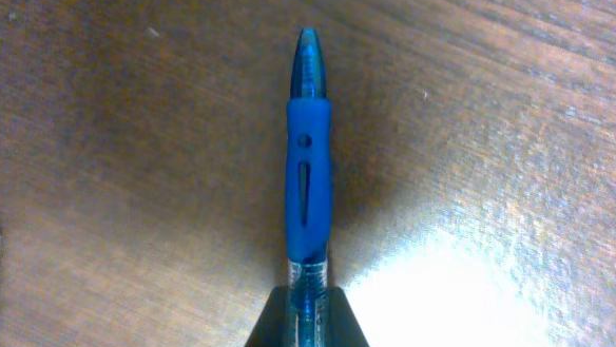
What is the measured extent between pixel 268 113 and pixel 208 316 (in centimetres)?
6.6

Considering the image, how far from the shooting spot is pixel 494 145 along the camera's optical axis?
0.292ft

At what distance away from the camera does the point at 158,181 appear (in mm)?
100

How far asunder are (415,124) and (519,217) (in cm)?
3.8

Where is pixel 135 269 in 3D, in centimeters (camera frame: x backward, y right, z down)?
(-10.6, -5.4, 3.0)

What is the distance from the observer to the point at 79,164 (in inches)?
4.02

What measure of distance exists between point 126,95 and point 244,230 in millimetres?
51

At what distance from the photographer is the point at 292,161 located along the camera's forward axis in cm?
8.7

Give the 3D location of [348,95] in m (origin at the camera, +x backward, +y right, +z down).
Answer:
(-0.091, 0.011, -0.021)

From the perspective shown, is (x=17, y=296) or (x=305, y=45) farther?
(x=17, y=296)

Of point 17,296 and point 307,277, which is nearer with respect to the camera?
point 307,277

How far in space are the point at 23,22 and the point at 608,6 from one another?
0.152 meters

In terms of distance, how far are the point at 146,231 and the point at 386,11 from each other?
0.092 metres

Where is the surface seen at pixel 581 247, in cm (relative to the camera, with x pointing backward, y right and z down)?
(-9.1, 7.4, 2.0)

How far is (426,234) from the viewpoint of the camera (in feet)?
0.312

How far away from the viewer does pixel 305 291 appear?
0.291ft

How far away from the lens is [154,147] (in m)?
0.099

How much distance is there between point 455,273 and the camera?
0.096 meters

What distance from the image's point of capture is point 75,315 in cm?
11.2

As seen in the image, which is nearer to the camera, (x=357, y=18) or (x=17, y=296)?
(x=357, y=18)
